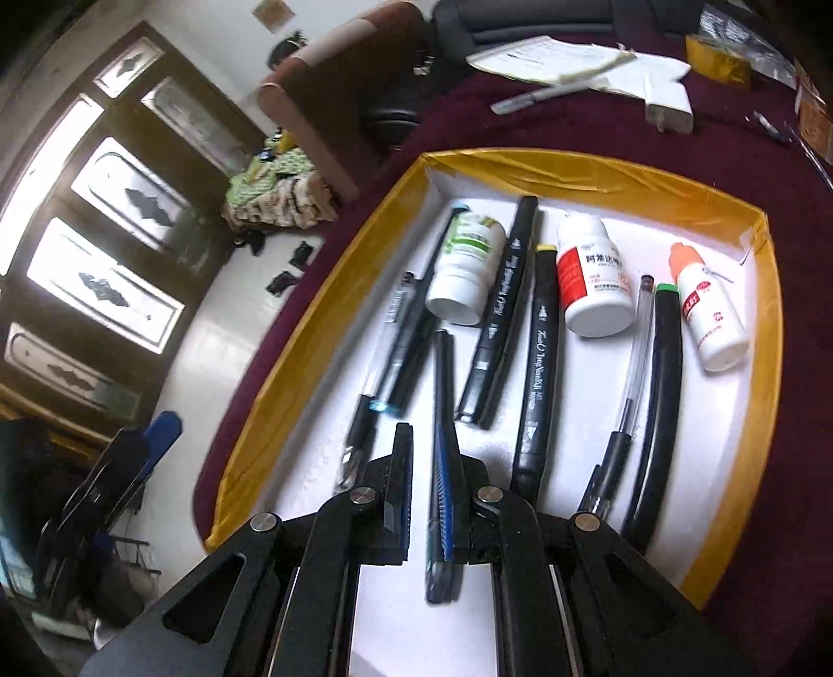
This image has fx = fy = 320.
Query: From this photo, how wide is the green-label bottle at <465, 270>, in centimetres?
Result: 3.1 cm
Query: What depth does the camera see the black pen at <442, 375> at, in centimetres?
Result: 16.0 cm
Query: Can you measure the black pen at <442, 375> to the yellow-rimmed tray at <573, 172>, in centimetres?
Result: 13.4 cm
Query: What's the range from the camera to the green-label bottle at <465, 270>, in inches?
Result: 6.0 in
